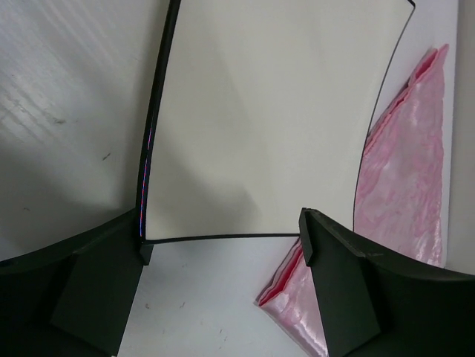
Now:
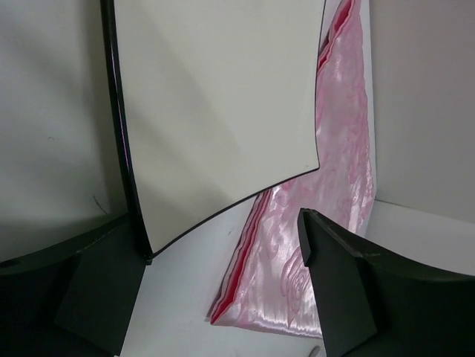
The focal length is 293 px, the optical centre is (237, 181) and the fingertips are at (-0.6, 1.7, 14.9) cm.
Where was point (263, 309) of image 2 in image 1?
[307, 318]
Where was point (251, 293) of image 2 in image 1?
[299, 293]
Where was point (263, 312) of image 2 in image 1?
[306, 322]
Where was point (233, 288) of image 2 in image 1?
[284, 280]
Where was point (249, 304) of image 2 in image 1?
[296, 303]
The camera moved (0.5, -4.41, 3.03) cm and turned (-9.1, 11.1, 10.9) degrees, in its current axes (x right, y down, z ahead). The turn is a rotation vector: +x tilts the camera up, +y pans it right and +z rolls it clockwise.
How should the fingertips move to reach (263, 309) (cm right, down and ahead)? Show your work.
Same point in image 1: (307, 318)
Lens distortion: small
Without the rotation = (307, 318) rotated by (9.1, -11.1, -10.9) degrees = (265, 253)
Parallax in y = 253 - 309 = -56 px
Pixels from centre = 253 - 181 = 72 px
Depth = (focal length * move down - pixels from centre * move ahead) / parallax = (293 * (-4.41) - 72 * 3.03) / (-56) = (-1292.13 - 218.16) / (-56) = -1510.29 / (-56) = 27.0 cm
Right of the camera = (x - centre x) * depth / focal length = (263 - 237) * 27.0 / 293 = 2.4 cm
Down from the camera = (y - centre y) * depth / focal length = (309 - 181) * 27.0 / 293 = 11.8 cm
Offset = (right, down, depth) - fingertips = (2.4, 11.8, 27.0) - (-0.6, 1.7, 14.9) = (3.0, 10.1, 12.1) cm
If I closed now, would that point be between the fingertips? no
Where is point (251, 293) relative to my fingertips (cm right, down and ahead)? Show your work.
Same point in image 1: (299, 293)
Lens distortion: small
Without the rotation = (299, 293) rotated by (9.1, -11.1, -10.9) degrees = (254, 233)
Parallax in y = 233 - 293 = -60 px
Pixels from centre = 233 - 181 = 52 px
Depth = (focal length * move down - pixels from centre * move ahead) / parallax = (293 * (-4.41) - 52 * 3.03) / (-60) = (-1292.13 - 157.56) / (-60) = -1449.69 / (-60) = 24.2 cm
Right of the camera = (x - centre x) * depth / focal length = (251 - 237) * 24.2 / 293 = 1.2 cm
Down from the camera = (y - centre y) * depth / focal length = (293 - 181) * 24.2 / 293 = 9.3 cm
Offset = (right, down, depth) - fingertips = (1.2, 9.3, 24.2) - (-0.6, 1.7, 14.9) = (1.8, 7.6, 9.3) cm
If I closed now, would that point be between the fingertips? no
